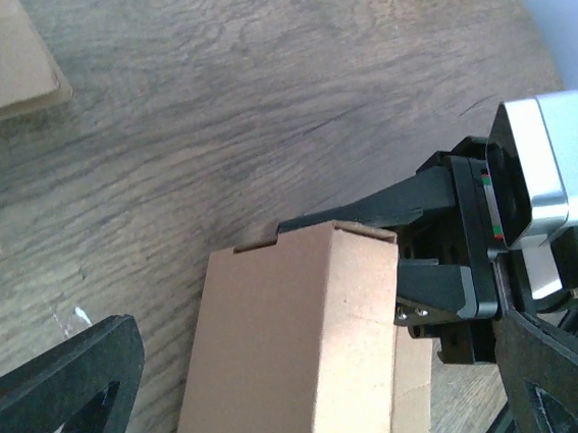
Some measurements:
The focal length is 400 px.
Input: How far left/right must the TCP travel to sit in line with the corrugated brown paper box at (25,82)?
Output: Just about 15.1 cm left.
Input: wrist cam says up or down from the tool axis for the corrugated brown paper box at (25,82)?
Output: Looks like up.
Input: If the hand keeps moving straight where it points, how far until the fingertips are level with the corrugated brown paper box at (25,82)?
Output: 13.7 cm in the pointing direction.
